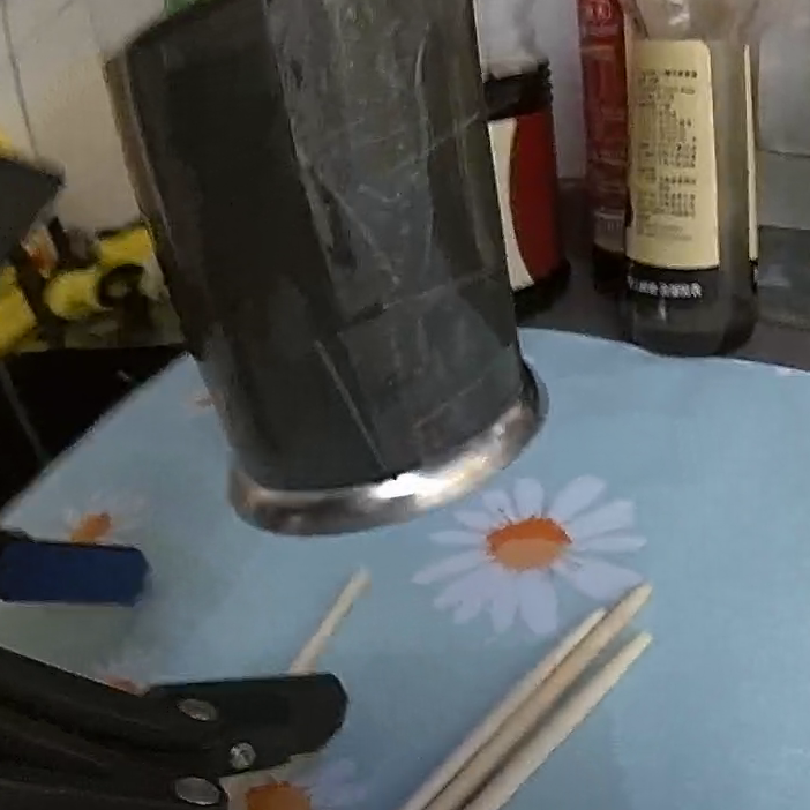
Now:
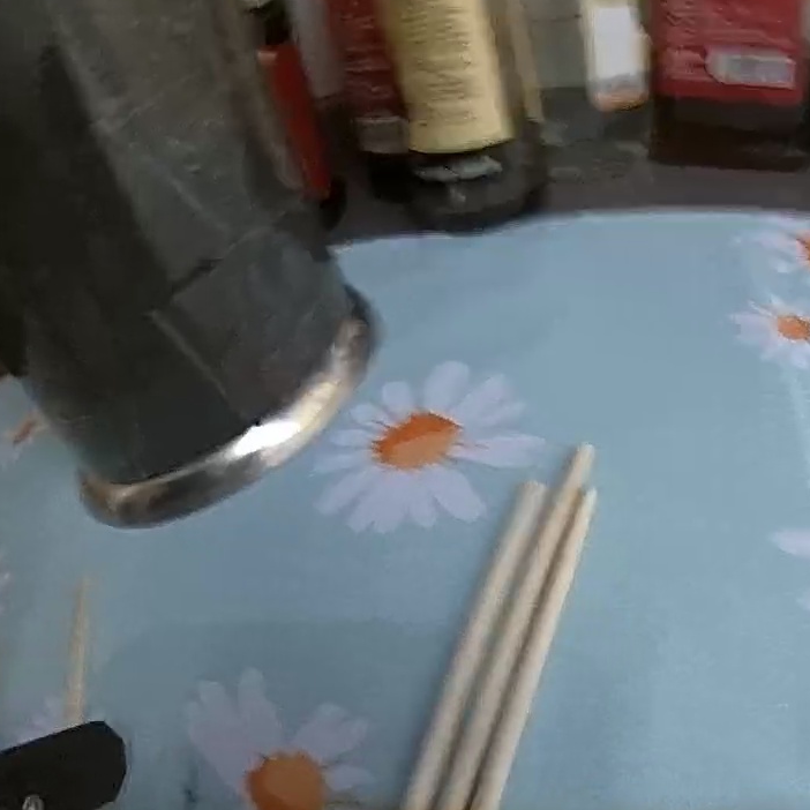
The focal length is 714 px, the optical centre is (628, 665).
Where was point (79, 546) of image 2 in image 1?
[208, 523]
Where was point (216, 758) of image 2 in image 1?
hidden
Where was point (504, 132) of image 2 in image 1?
[714, 259]
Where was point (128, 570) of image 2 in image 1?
[238, 564]
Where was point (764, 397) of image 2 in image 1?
out of view
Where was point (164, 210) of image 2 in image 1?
[344, 250]
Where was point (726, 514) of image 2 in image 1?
[786, 712]
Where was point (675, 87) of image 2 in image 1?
out of view
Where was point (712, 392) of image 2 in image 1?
out of view
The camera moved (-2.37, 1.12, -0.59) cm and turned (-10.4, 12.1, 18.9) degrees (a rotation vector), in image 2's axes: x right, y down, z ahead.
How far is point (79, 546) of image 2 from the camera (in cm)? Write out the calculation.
Match in image 1: (208, 523)
Lens distortion: too large to triangulate
Depth ≈ 17.2 cm
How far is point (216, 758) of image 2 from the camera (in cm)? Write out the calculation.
Match in image 1: hidden, so can't triangulate
Depth ≈ 13.9 cm
